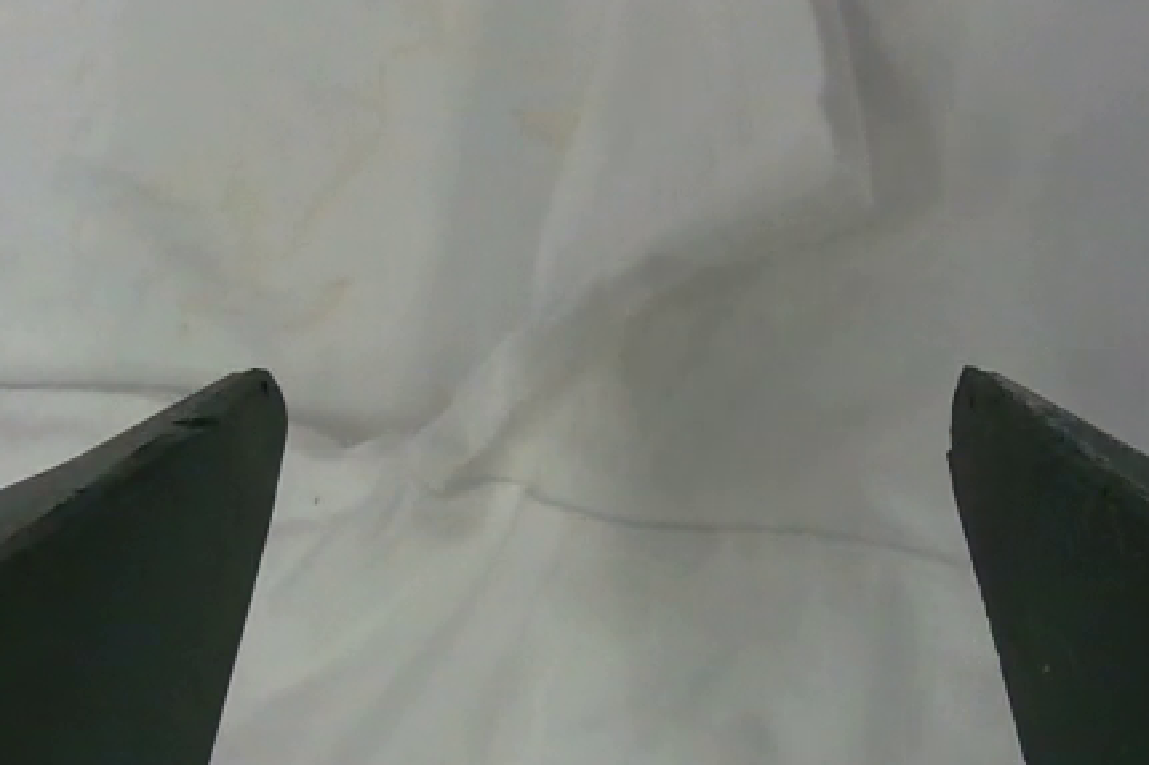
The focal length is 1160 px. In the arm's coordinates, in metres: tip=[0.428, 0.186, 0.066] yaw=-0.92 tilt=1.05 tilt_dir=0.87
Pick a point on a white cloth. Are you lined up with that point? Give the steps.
White cloth: pixel (609, 35)
Spot straight below the gripper: (724, 400)
Error right in the image ≈ -0.020 m
Error up in the image ≈ 0.066 m
Image right, in the arm's axes = (cos(yaw), sin(yaw)) = (cos(-0.92), sin(-0.92)) = (0.606, -0.796)
Image up, in the arm's axes = (-sin(yaw), cos(yaw)) = (0.796, 0.606)
Move = error right * image right + error up * image up = -0.020 * (0.606, -0.796) + 0.066 * (0.796, 0.606) = (0.040, 0.056) m
Target = tip + move = (0.428, 0.186) + (0.040, 0.056) = (0.468, 0.242) m
Distance to move = sqrt(0.040^2 + 0.056^2) = 0.069 m
Lined up (within 0.02 m)? 0.069 >= 0.02, so no
